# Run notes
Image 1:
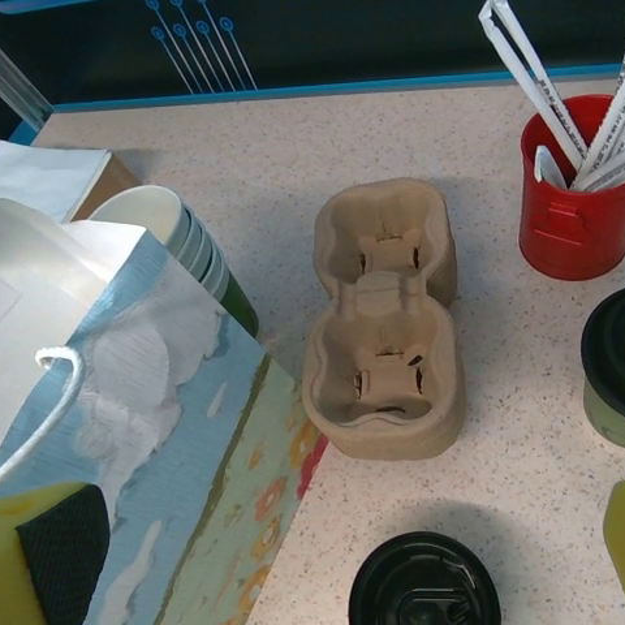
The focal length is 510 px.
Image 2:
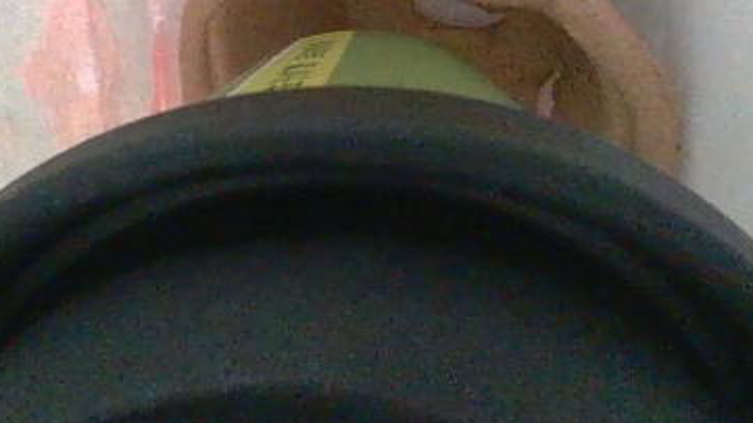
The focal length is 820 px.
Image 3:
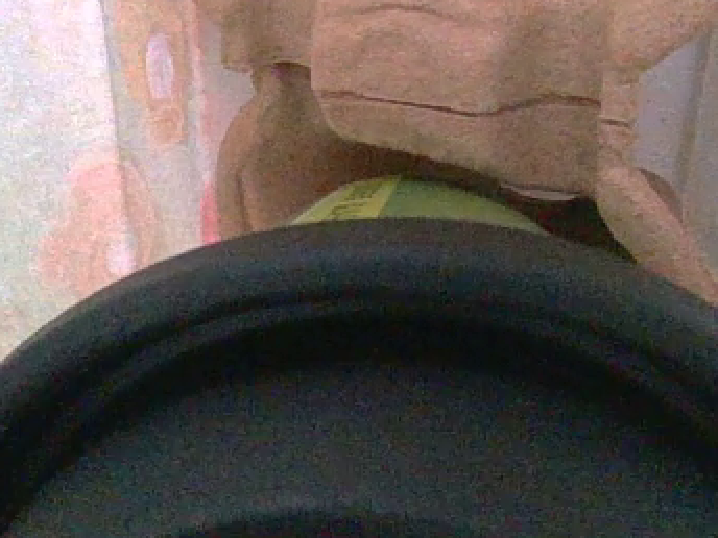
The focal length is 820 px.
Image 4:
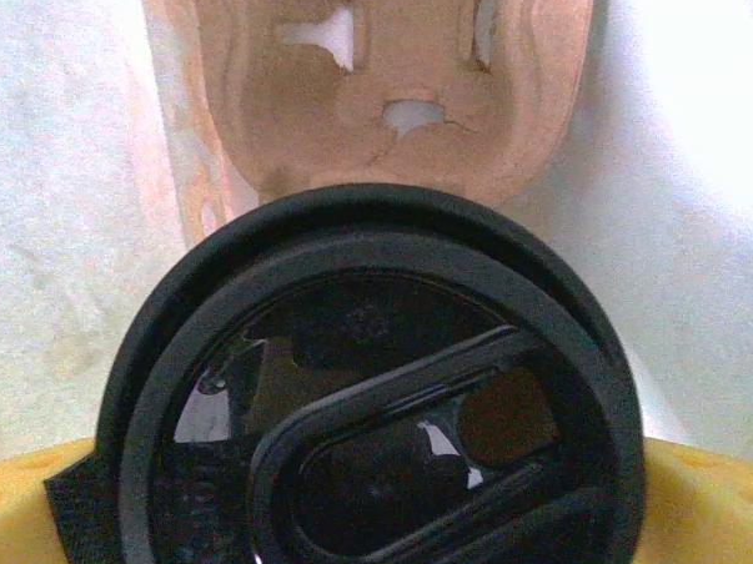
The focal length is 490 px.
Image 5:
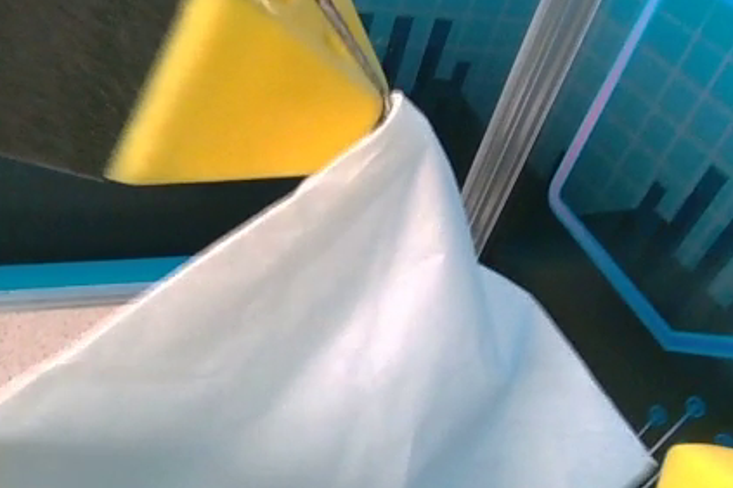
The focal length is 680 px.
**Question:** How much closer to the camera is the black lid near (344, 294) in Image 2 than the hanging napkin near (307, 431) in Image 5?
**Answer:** 6.2 centimetres

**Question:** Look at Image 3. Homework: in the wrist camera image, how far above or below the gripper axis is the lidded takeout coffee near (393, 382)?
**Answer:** Up by 3.4 centimetres

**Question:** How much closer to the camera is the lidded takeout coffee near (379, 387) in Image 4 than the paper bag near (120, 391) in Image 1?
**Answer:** 13.9 centimetres

